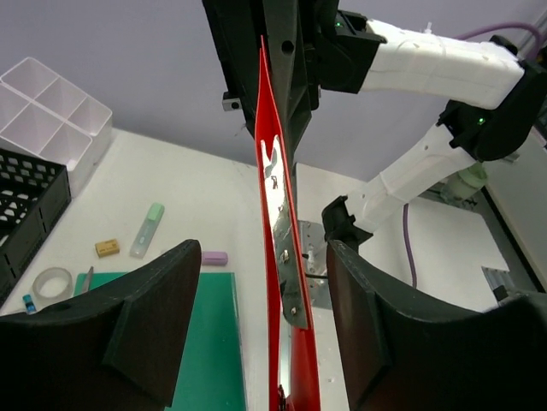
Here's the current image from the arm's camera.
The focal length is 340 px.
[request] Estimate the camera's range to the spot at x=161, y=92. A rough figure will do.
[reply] 73 cm
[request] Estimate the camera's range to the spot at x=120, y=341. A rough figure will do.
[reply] 7 cm
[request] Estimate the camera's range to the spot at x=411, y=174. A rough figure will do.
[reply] 48 cm
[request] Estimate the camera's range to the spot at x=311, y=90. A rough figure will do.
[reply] 25 cm
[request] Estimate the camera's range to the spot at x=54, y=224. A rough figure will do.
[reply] 54 cm
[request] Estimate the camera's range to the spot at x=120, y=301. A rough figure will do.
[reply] 8 cm
